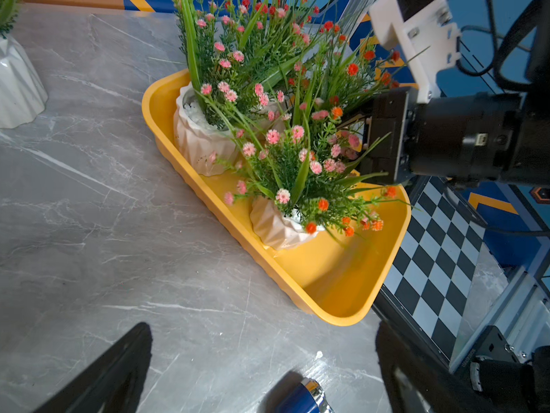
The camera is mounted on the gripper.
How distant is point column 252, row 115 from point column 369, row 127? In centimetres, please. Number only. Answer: 11.6
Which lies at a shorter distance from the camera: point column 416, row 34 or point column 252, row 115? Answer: point column 416, row 34
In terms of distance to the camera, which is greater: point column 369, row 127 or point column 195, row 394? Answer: point column 195, row 394
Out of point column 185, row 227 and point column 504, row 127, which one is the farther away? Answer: point column 185, row 227
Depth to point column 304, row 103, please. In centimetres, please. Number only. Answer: 20.8
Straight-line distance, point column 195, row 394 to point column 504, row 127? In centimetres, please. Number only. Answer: 33.3
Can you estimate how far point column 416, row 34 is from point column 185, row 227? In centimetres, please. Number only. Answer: 29.2
